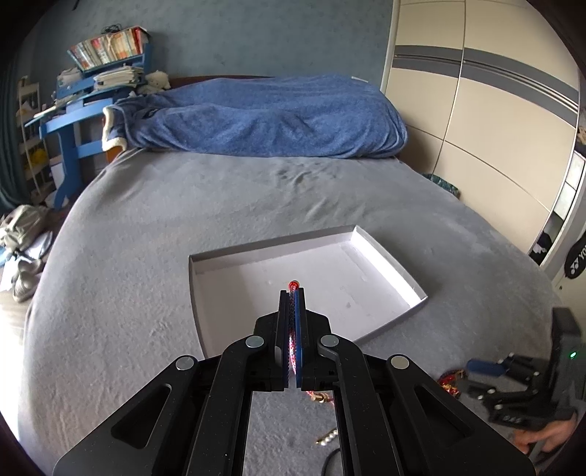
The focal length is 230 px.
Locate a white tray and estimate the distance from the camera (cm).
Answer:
(388,256), 34.7 cm

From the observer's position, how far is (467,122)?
95.7 centimetres

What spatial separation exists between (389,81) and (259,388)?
227.8cm

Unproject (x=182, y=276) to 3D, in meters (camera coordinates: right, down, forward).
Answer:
(-0.165, 0.051, 0.304)

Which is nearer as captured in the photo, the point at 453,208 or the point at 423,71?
the point at 453,208

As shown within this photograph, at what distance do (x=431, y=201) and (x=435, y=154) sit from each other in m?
0.96

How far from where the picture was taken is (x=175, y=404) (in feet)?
0.14

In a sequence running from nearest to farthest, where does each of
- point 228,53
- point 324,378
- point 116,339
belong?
point 324,378 → point 116,339 → point 228,53

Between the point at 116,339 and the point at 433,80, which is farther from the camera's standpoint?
the point at 433,80

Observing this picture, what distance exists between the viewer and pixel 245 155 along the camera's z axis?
0.84m

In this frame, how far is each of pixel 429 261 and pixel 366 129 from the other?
2.337 feet

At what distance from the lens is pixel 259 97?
90.4 cm

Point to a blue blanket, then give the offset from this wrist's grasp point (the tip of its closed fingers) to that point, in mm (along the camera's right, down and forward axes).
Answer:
[263, 117], offset (-119, -542, 686)

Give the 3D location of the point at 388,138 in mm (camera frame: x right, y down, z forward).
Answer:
(431, -468, 885)

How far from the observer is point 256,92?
90.8cm

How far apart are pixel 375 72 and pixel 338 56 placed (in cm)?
39.8

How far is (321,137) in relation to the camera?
88.7 centimetres

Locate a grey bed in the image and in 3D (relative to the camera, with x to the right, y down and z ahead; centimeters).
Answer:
(146, 227), at (-28.9, -2.9, 37.8)

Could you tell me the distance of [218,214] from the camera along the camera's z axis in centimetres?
44.5

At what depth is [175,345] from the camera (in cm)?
21.8
